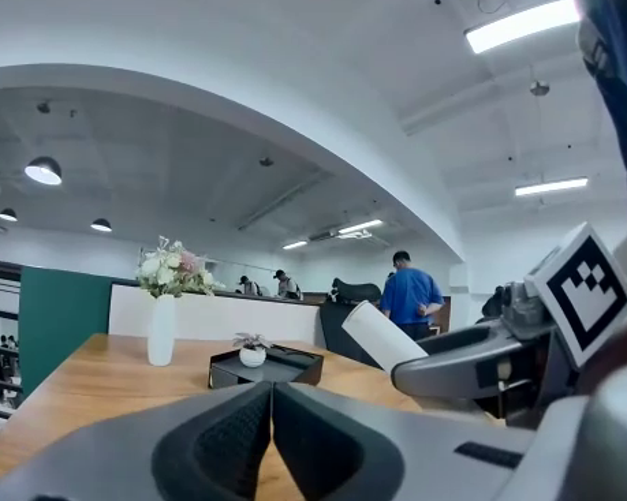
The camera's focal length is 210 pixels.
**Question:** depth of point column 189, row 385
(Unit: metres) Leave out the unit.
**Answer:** 0.35

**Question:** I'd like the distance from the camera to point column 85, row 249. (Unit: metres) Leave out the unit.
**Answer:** 2.94

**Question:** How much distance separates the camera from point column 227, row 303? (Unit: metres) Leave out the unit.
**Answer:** 0.86

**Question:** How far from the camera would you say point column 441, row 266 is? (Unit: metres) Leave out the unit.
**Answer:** 4.55

